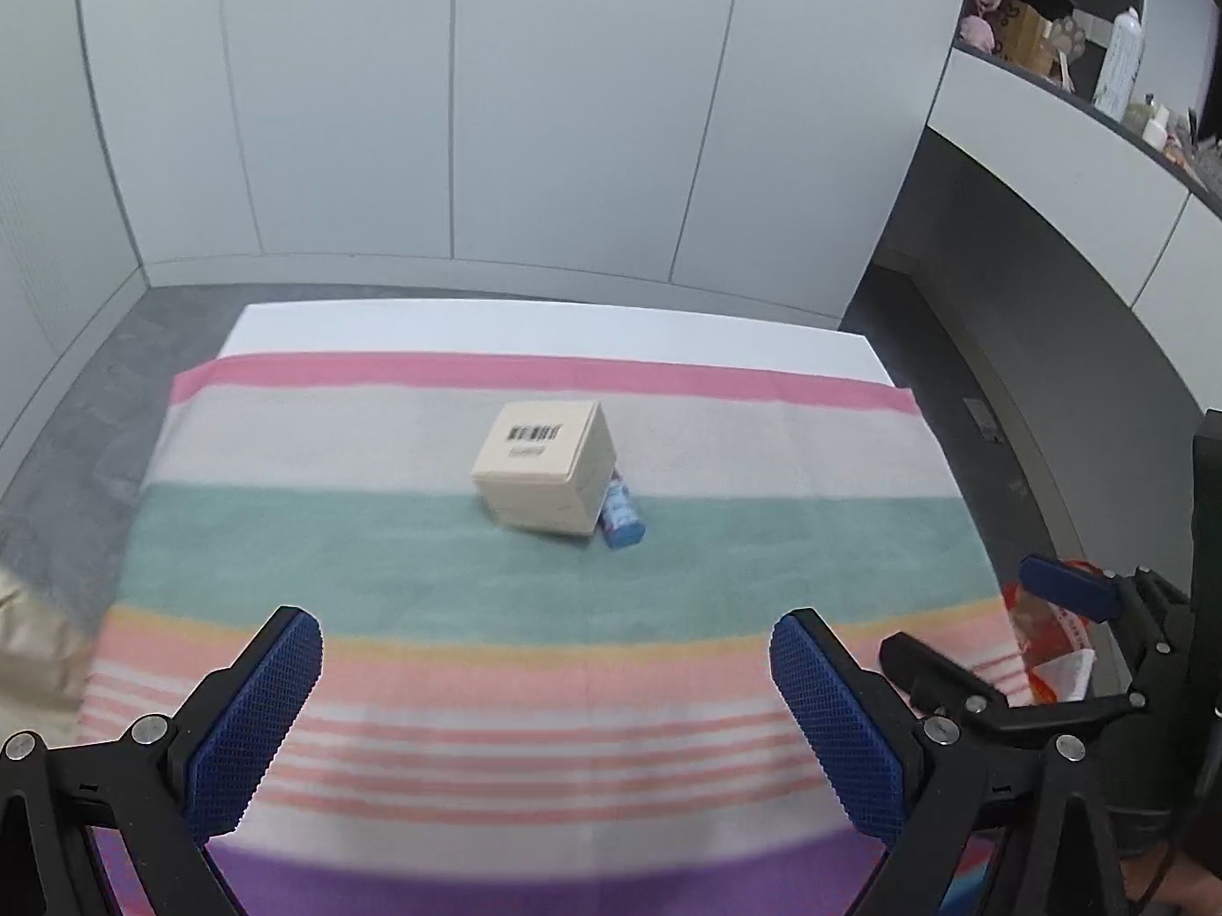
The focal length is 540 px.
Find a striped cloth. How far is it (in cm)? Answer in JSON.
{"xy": [546, 780], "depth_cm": 20.1}
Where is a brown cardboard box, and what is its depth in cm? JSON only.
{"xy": [546, 461], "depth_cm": 23.7}
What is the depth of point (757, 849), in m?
0.182
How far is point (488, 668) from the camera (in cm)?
23.1
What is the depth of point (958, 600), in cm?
26.5
